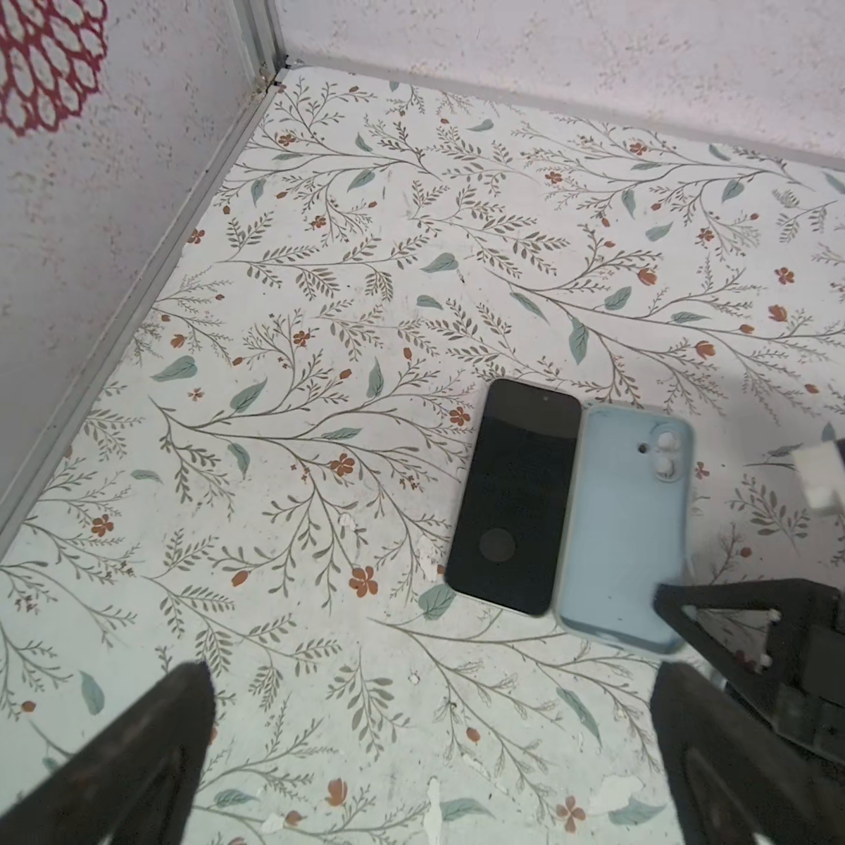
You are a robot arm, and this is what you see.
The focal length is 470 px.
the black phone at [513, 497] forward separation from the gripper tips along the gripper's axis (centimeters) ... 20.0
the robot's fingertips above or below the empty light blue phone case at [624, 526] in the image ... below
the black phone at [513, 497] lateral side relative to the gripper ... right
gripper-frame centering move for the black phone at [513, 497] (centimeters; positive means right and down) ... (4.9, 10.1)
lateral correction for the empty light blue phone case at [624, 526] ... right
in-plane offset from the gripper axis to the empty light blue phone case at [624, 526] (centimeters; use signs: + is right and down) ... (12.1, 11.2)
